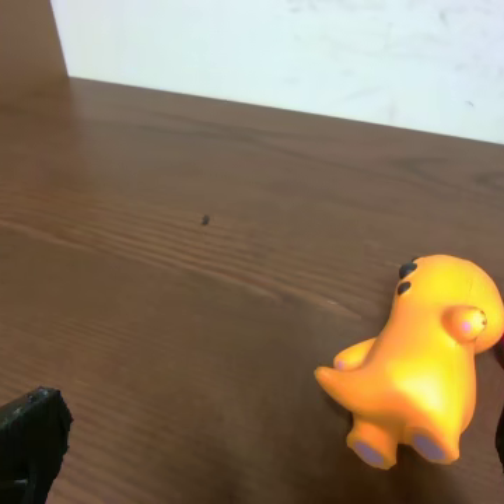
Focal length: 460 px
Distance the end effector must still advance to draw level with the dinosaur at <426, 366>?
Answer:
Around 9.9 centimeters
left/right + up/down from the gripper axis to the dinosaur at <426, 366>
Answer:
7.2 centimeters to the right, then 7.0 centimeters down
